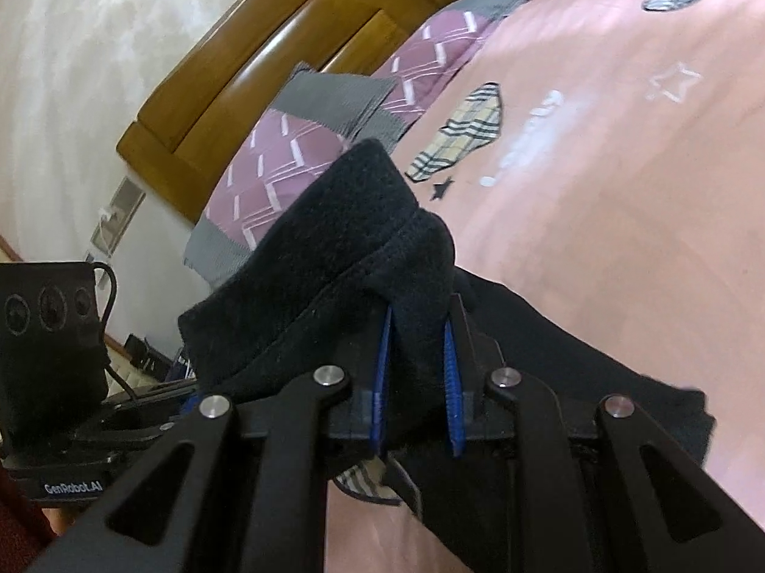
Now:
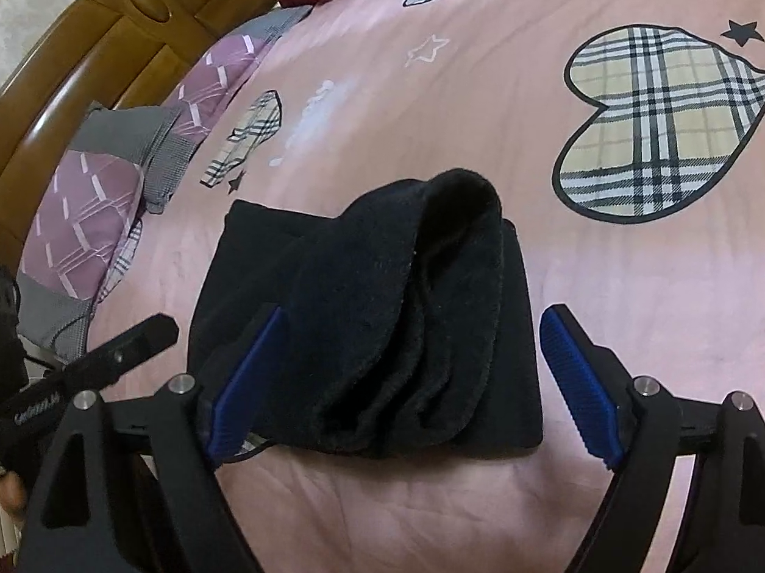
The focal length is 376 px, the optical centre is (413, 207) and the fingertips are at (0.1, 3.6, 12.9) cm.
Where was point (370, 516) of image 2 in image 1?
out of view
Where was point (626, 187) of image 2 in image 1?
out of view
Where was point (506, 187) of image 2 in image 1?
[734, 346]
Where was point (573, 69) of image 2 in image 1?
out of view
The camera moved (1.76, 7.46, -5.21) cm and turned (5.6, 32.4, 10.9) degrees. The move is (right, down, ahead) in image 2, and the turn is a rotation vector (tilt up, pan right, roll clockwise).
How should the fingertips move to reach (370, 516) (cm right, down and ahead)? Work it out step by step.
In image 1: out of view, so can't triangulate
Depth by eye ≈ 14.8 cm
Right of the camera ≈ -2.3 cm
Down from the camera ≈ 16.4 cm
From the fingertips = (right, down, depth) - fingertips = (-2.3, 16.4, 14.8) - (0.1, 3.6, 12.9) = (-2.4, 12.8, 1.9) cm
If I closed now, would that point be between the fingertips? no
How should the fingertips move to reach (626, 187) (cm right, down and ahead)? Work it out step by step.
In image 1: out of view, so can't triangulate
Depth by eye ≈ 19.6 cm
Right of the camera ≈ 12.6 cm
Down from the camera ≈ -1.2 cm
From the fingertips = (right, down, depth) - fingertips = (12.6, -1.2, 19.6) - (0.1, 3.6, 12.9) = (12.5, -4.8, 6.7) cm
If I closed now, would that point be between the fingertips? no
